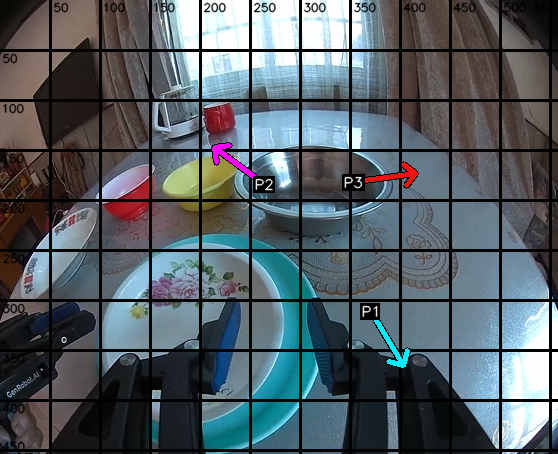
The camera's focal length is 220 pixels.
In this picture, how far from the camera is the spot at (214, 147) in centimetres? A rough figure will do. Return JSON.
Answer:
{"answer_cm": 50}
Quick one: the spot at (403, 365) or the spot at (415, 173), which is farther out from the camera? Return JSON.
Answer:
{"answer": "spot at (415, 173)"}
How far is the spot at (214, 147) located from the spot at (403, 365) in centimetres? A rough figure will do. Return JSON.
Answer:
{"answer_cm": 54}
